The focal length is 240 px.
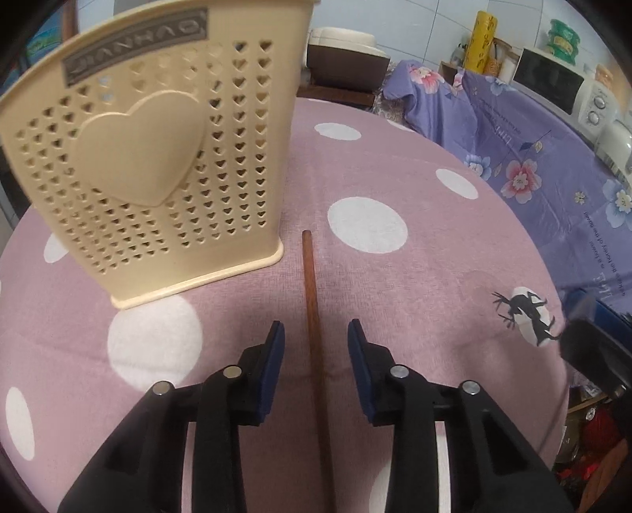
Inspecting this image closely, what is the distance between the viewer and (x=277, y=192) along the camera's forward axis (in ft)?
0.390

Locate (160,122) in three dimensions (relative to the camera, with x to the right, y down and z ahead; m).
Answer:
(-0.055, -0.050, 0.061)

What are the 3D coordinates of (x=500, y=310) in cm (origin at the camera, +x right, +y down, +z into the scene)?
(15.6, 3.9, 15.9)

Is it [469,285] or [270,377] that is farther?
[469,285]

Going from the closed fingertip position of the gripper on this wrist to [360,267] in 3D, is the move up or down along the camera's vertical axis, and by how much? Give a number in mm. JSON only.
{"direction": "up", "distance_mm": 33}

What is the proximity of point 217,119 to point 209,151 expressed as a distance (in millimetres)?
14

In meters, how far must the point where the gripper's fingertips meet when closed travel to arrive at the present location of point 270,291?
0.037

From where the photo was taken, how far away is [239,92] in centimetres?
6.7

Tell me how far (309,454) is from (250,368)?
61mm

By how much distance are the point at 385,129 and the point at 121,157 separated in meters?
0.401

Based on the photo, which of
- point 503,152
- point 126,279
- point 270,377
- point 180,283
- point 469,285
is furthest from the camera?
point 503,152

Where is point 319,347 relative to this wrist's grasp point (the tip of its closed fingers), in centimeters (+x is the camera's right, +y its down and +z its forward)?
(0.2, 1.1, -0.1)

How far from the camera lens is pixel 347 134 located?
31.3 centimetres

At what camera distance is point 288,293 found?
0.486 ft

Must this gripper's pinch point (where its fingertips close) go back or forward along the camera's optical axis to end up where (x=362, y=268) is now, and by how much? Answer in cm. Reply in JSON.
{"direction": "forward", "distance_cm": 3.6}

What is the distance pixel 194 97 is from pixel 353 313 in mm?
138

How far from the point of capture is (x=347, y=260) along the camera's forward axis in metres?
0.170

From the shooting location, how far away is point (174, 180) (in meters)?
0.083

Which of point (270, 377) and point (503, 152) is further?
point (503, 152)

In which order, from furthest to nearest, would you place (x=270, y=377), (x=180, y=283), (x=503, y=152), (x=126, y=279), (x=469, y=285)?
1. (x=503, y=152)
2. (x=469, y=285)
3. (x=180, y=283)
4. (x=126, y=279)
5. (x=270, y=377)

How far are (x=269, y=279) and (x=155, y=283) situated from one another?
7.4cm

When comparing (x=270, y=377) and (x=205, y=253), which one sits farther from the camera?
(x=205, y=253)

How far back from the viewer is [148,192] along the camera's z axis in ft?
0.262

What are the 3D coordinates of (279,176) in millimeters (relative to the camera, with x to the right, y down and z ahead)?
(-18, -43, 112)

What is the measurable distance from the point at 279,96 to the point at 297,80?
0.010 m

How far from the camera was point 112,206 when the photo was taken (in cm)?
7.4

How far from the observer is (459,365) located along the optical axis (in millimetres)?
129
